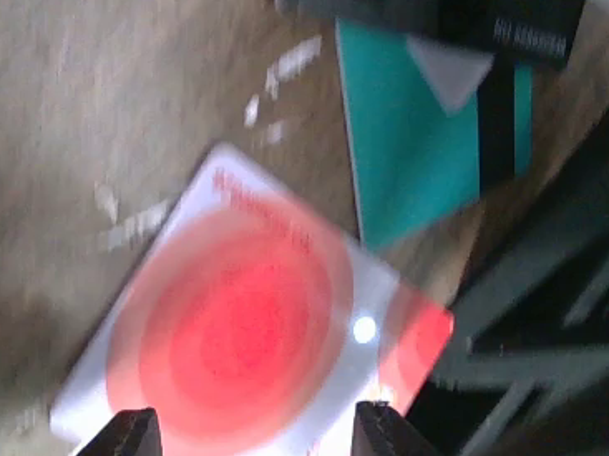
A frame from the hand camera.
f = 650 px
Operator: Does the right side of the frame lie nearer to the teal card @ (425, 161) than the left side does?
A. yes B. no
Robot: A. yes
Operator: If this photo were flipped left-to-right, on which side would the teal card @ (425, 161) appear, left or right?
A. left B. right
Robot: A. left
